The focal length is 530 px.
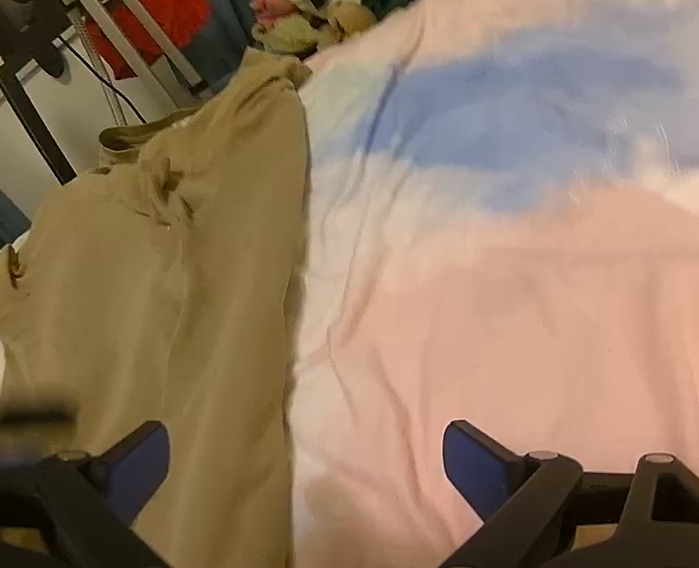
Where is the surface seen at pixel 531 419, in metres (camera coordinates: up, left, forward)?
(-0.056, -0.078, 0.211)

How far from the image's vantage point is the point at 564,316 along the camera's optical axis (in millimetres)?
237

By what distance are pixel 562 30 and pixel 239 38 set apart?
1.23 meters

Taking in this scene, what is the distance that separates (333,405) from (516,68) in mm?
311

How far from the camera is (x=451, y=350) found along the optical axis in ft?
0.83

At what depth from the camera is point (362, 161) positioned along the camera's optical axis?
1.305ft

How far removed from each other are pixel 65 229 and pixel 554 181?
499 mm

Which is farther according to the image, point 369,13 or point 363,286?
point 369,13

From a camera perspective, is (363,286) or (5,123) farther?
(5,123)

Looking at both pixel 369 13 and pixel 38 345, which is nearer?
pixel 38 345

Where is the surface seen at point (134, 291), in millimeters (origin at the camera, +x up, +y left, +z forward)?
(-5, 171, 399)

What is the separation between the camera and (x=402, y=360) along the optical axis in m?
0.26

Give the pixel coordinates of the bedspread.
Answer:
(547, 288)

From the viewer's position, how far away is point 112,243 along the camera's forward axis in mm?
469

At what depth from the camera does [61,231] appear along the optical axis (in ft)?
1.76

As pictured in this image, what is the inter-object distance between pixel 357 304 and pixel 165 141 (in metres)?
0.37

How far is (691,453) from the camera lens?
6.48 inches

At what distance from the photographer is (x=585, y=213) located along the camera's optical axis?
0.27 meters
